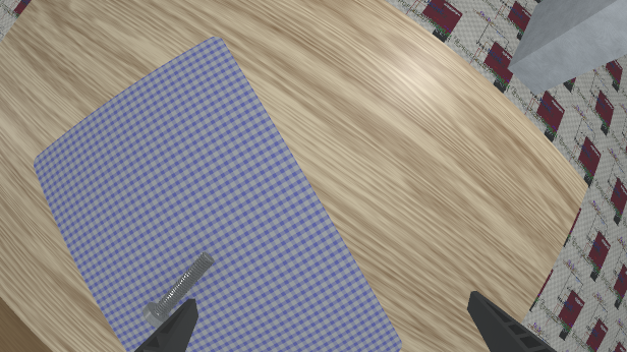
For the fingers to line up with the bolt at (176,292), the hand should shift 14.0 centimetres left.
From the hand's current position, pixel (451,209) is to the right.
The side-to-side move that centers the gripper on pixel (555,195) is 32.3 centimetres right.
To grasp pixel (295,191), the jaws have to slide left.
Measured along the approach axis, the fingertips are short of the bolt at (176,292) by 17.8 centimetres.
